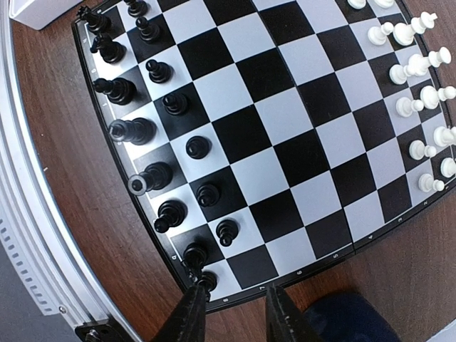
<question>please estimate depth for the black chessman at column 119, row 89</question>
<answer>14.8 cm</answer>
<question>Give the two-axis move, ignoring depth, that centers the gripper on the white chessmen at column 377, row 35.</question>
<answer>right 10.9 cm; up 12.4 cm</answer>
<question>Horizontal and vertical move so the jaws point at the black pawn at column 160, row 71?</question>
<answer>left 4.9 cm; up 8.7 cm</answer>
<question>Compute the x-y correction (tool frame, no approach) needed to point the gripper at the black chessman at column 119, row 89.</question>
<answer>left 7.9 cm; up 7.8 cm</answer>
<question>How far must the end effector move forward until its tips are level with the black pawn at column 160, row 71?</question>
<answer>9.8 cm</answer>
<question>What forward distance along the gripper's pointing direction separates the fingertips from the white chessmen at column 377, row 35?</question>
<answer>10.8 cm</answer>
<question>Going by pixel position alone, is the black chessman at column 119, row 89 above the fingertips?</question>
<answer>yes</answer>
